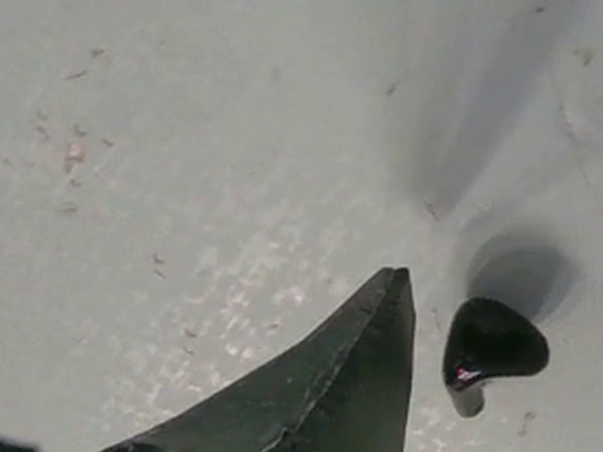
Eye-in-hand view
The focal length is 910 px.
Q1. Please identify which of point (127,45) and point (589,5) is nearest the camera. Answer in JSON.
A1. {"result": "point (589,5)"}

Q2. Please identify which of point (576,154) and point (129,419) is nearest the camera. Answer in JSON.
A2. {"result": "point (576,154)"}

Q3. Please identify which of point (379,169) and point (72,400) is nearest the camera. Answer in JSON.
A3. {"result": "point (379,169)"}

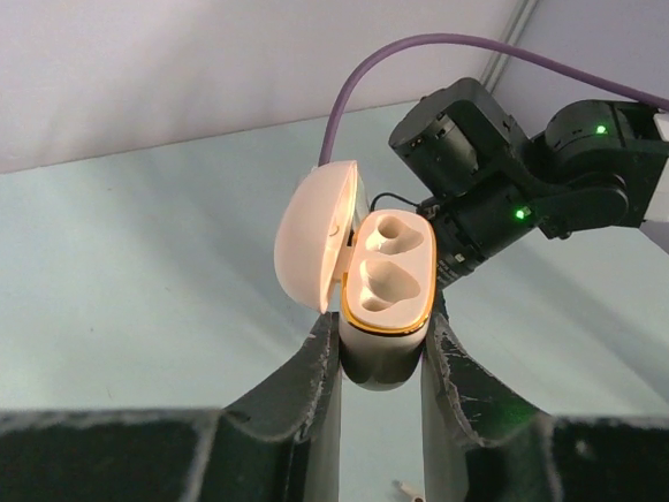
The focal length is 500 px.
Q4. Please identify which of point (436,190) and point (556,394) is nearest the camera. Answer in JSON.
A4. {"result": "point (436,190)"}

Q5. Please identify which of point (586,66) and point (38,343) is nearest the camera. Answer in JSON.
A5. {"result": "point (38,343)"}

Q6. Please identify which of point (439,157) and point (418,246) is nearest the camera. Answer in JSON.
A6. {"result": "point (418,246)"}

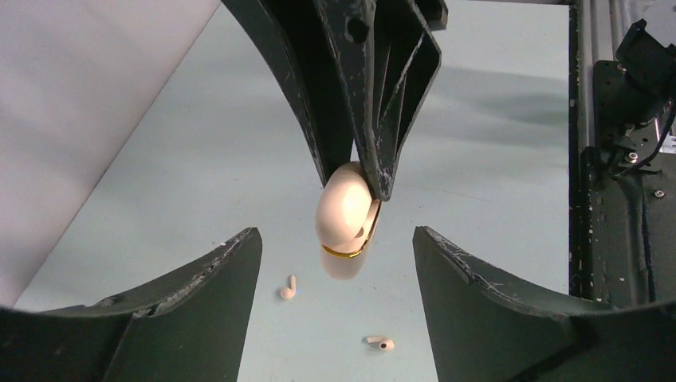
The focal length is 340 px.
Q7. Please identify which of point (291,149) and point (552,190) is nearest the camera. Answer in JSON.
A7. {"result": "point (552,190)"}

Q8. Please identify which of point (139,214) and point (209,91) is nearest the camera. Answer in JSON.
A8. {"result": "point (139,214)"}

